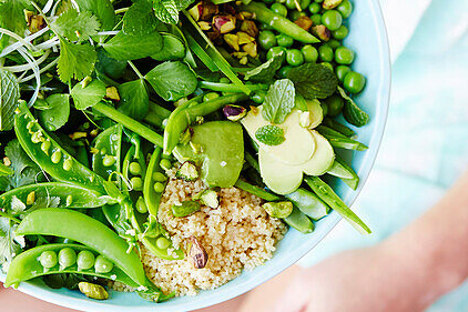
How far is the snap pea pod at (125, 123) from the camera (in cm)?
55.2
